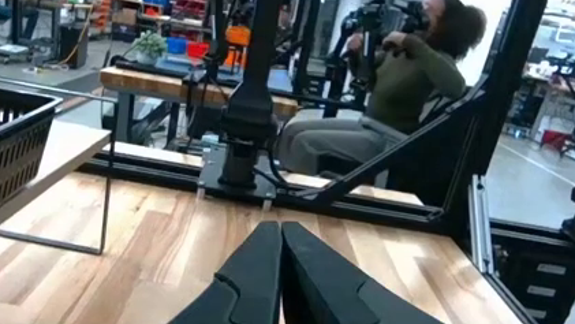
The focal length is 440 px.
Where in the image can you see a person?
[406, 67]

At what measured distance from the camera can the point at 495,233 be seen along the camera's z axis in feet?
2.515

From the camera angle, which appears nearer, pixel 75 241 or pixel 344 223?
pixel 75 241

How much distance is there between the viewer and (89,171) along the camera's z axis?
27.98 inches

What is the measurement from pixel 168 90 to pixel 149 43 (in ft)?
1.510

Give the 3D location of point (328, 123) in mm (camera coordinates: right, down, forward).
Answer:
(183, -176, 2078)

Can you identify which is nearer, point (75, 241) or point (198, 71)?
point (75, 241)

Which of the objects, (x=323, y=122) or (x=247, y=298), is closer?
(x=247, y=298)

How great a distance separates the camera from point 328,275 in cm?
7.5

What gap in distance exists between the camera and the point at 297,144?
2077mm

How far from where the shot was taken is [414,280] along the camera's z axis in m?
0.597

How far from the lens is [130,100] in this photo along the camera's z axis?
175.1cm

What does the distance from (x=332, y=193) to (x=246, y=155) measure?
0.508 feet

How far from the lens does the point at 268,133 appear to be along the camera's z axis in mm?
697

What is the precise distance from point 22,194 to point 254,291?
28.7cm

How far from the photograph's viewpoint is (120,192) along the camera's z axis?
26.27 inches

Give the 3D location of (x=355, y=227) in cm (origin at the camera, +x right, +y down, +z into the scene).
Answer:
(10.8, 10.6, 72.4)

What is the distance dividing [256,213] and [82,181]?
0.281 metres
